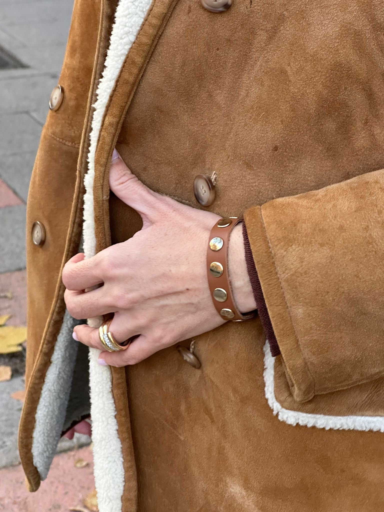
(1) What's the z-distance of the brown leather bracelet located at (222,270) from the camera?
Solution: 49.5 centimeters
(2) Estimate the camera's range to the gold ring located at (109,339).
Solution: 54.4 centimeters
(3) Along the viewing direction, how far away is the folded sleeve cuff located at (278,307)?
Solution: 47.9 centimeters
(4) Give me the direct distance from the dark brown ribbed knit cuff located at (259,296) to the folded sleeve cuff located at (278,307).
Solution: 1.8 centimeters
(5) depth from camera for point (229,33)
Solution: 48.9 centimeters
